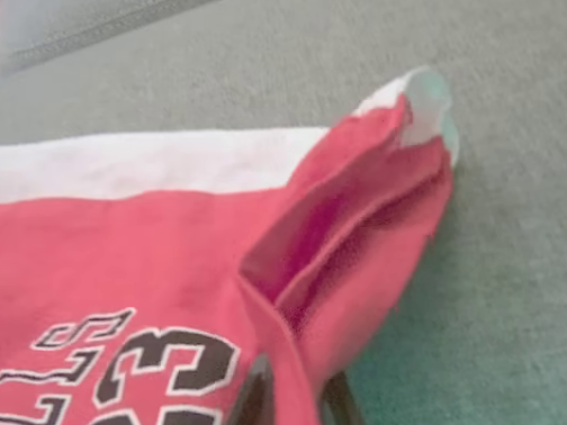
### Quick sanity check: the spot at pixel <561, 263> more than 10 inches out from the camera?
no

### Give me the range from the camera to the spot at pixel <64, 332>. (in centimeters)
around 13.0 centimeters

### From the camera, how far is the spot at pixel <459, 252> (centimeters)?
around 14.0 centimeters

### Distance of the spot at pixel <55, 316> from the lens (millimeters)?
around 137 millimeters

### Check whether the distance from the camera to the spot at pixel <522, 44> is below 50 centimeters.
yes

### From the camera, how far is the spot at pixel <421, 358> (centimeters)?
around 12.2 centimeters

